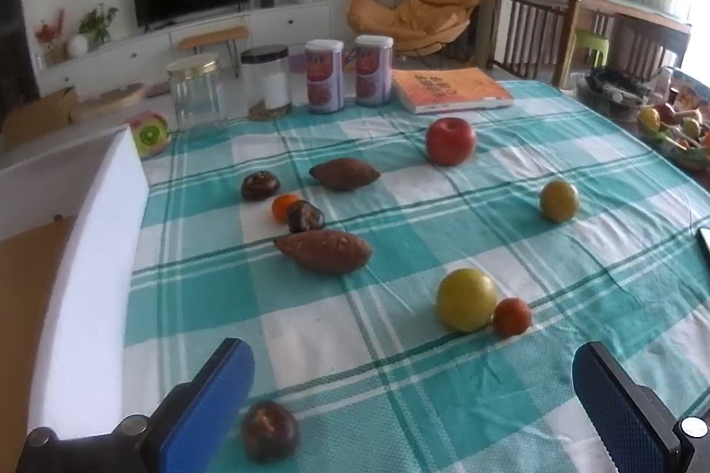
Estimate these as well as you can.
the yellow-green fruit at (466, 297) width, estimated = 4.9 cm
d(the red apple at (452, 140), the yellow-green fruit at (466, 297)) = 25.3 cm
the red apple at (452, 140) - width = 6.6 cm
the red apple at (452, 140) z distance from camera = 48.9 cm
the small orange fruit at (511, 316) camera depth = 30.7 cm
